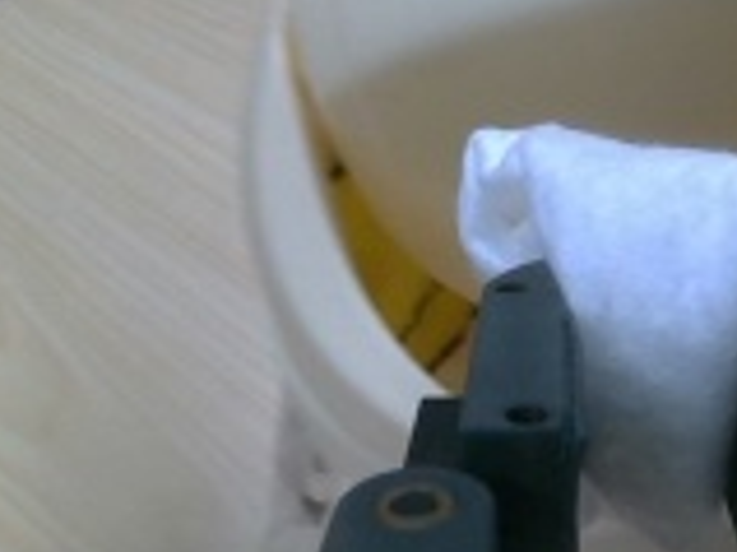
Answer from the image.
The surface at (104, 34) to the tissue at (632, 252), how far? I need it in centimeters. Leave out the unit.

47.8

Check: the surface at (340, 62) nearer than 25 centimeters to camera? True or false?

true

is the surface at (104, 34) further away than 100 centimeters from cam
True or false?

false

